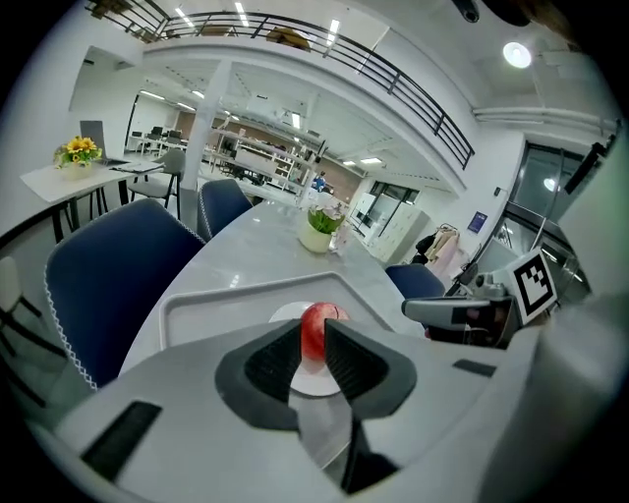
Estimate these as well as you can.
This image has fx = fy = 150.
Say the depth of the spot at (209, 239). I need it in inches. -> 16.3 in
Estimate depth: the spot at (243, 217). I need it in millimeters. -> 522 mm
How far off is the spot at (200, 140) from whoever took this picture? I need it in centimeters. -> 173.0 cm
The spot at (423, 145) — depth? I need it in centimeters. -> 214.3 cm
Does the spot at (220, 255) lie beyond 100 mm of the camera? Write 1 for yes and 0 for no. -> 1
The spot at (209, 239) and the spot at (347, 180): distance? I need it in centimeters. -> 617.7 cm
